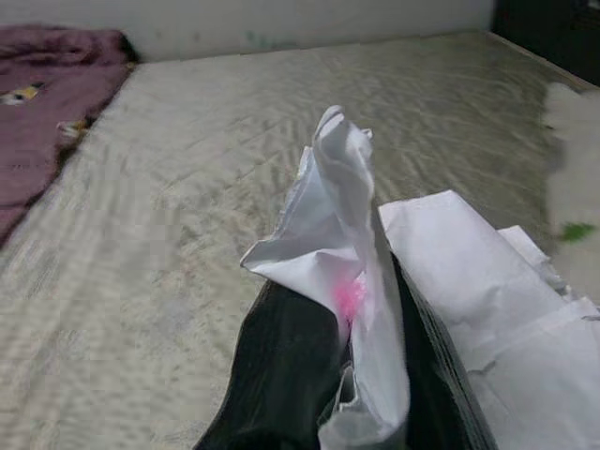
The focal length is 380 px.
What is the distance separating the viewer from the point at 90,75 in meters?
1.06

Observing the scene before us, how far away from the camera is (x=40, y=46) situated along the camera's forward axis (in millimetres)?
1104

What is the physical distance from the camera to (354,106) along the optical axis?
90.7 centimetres

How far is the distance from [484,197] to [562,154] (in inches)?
4.86

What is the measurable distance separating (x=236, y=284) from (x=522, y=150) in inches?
23.67

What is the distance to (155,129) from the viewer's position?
0.87 metres

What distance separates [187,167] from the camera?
0.75 meters

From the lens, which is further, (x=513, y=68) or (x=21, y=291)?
(x=513, y=68)

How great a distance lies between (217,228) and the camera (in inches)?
23.87

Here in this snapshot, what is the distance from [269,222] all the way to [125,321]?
0.25 m

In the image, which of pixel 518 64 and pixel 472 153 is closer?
pixel 472 153

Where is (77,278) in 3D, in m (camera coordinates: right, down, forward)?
(-0.319, 0.081, 0.544)

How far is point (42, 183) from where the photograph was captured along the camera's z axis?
723 millimetres

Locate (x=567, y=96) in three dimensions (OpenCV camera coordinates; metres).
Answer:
(0.481, -0.227, 0.685)

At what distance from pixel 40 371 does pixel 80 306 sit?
3.55 inches

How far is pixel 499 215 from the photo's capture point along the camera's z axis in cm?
59.6

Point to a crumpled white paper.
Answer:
(352, 233)

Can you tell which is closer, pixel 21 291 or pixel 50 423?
pixel 50 423
